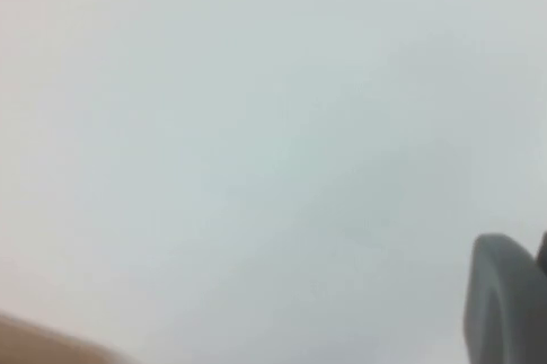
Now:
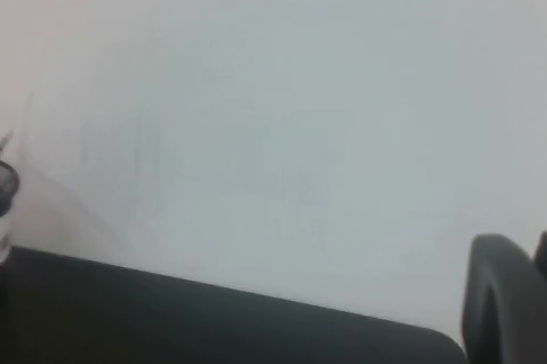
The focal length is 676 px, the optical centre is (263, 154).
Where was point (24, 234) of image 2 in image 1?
out of view
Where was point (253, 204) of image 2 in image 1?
out of view
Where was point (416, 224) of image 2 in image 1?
out of view
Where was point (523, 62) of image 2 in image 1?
out of view
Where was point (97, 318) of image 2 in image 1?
out of view
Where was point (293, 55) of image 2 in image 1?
hidden
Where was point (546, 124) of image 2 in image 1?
out of view
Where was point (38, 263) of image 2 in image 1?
out of view
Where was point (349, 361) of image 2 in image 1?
out of view
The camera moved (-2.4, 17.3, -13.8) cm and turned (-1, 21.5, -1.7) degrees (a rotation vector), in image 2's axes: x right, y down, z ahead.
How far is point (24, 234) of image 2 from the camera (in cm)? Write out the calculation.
Match in image 1: out of view, so can't triangulate
Depth by eye ≈ 66.9 cm
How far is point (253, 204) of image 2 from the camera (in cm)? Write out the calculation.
Match in image 1: out of view, so can't triangulate
Depth by eye ≈ 63.7 cm
